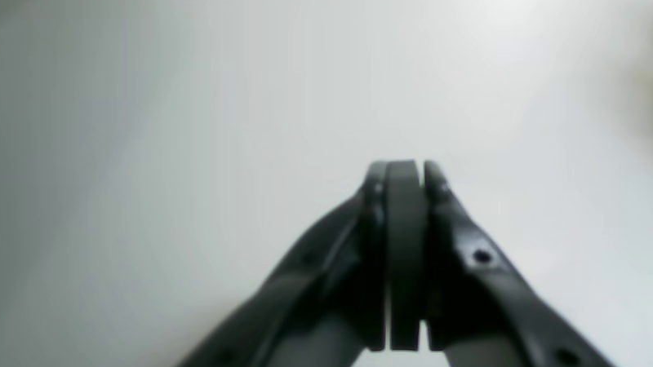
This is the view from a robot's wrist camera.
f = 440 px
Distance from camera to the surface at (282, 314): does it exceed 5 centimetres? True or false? True.
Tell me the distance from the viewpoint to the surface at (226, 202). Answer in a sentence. The surface at (226, 202) has a depth from the camera of 24.1 centimetres.
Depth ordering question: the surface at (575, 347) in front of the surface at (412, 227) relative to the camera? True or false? True.
